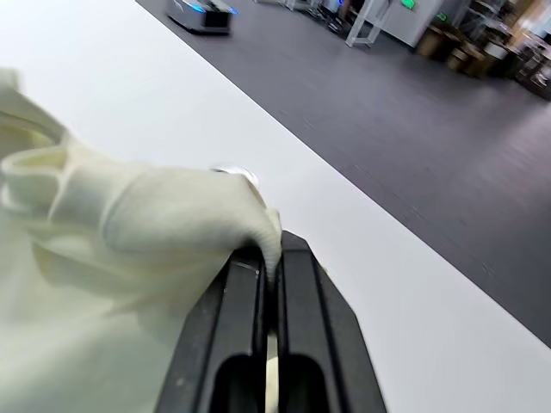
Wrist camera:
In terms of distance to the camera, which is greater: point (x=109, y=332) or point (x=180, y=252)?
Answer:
point (x=109, y=332)
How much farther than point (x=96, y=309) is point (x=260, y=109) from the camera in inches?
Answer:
approx. 9.4 inches
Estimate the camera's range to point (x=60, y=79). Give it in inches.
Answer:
approx. 11.6 inches
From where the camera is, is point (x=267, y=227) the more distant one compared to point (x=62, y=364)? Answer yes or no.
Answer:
no
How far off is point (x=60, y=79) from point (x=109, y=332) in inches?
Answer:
approx. 12.2 inches
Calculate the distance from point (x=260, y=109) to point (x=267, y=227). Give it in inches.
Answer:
approx. 13.8 inches
